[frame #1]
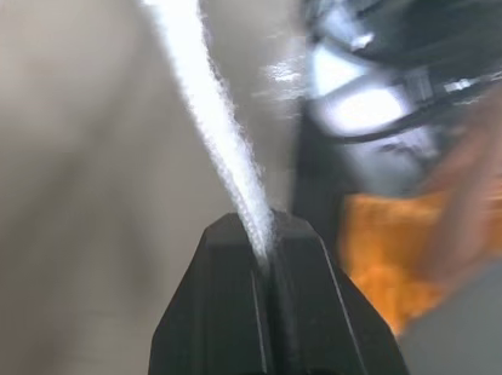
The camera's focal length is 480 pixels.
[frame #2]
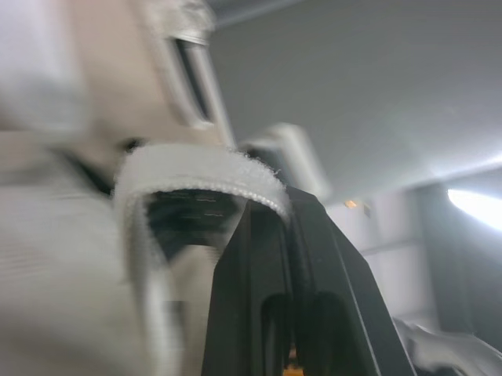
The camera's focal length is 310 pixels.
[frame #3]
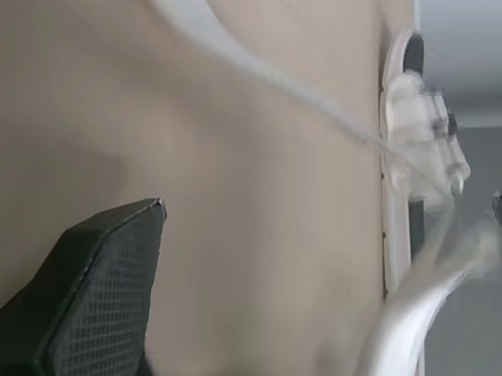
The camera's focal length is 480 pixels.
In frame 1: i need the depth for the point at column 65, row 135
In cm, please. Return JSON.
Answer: {"result_cm": 12.9}
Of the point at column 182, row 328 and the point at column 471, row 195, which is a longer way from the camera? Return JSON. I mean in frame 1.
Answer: {"result": "point at column 471, row 195"}
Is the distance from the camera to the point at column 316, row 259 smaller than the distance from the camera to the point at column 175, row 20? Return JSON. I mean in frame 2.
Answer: {"result": true}
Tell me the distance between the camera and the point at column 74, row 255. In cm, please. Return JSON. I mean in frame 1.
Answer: {"result_cm": 11.7}
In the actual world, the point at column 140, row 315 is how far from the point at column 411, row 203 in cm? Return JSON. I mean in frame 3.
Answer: {"result_cm": 34.3}
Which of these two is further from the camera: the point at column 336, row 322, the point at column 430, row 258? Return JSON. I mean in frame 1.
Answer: {"result": "point at column 430, row 258"}
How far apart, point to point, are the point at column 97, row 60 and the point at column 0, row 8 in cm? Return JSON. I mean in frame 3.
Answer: {"result_cm": 2.2}
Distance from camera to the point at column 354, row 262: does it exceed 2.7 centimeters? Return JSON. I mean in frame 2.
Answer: {"result": true}
